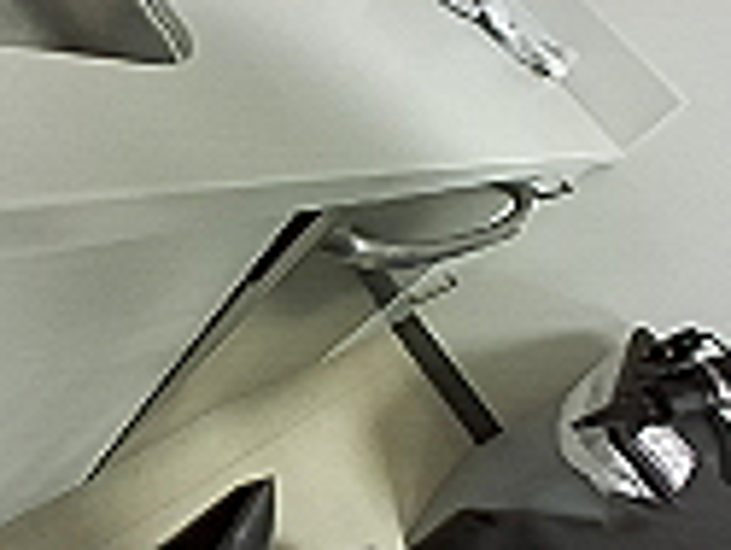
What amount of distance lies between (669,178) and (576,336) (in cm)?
46.3

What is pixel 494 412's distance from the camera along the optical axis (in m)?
1.643

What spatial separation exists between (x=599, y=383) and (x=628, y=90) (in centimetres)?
69.0

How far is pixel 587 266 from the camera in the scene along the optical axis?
4.616ft

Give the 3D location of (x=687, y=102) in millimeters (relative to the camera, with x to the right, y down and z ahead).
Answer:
(726, -391, 1219)

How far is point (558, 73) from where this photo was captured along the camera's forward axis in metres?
1.306

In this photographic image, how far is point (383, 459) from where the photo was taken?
4.708 ft

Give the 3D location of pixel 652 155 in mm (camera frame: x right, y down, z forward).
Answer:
(678, -285, 1277)

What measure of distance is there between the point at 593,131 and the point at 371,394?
90.8cm

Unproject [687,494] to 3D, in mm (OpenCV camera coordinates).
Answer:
(523, 358, 877)

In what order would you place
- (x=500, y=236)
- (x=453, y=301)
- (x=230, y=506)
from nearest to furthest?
(x=230, y=506) < (x=500, y=236) < (x=453, y=301)

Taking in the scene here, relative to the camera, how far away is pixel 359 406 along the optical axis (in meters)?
1.504

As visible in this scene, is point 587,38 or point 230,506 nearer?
point 230,506

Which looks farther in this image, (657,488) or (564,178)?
(564,178)

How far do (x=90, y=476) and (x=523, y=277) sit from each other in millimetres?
1149

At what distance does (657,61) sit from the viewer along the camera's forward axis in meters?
1.230

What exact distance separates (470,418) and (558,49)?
3.534 feet

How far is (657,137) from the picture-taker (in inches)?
49.74

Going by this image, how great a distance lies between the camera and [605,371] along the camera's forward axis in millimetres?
1165

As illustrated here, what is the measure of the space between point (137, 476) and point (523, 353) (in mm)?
1060

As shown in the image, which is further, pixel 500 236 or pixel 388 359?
pixel 388 359

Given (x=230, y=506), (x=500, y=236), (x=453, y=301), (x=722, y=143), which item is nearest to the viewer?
(x=230, y=506)

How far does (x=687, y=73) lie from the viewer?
1.208 metres
